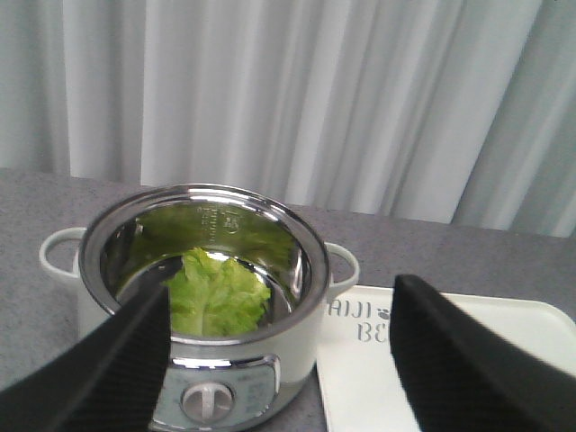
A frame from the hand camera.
- L/R of the electric pot near (x=229, y=382) w.r.t. gripper: left
- wrist image vertical delta from the gripper's centerline to the electric pot near (x=229, y=382): down 0.191 m
- the lettuce leaf near (x=219, y=299) lateral side vs the fingertips: left
